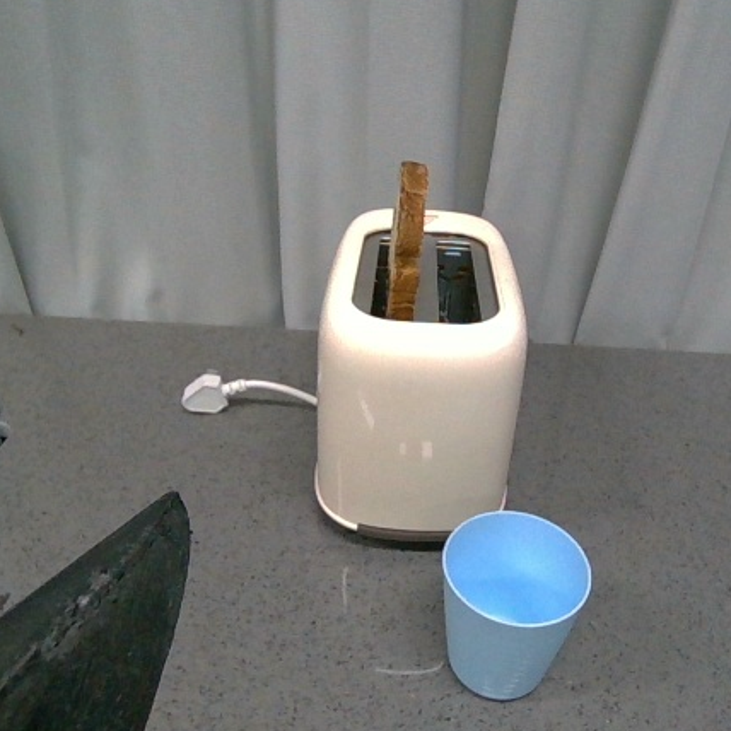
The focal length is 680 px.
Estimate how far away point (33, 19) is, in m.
0.566
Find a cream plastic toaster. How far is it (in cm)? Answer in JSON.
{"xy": [421, 385], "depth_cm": 39.3}
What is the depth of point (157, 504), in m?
0.094
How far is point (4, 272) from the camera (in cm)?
69.3
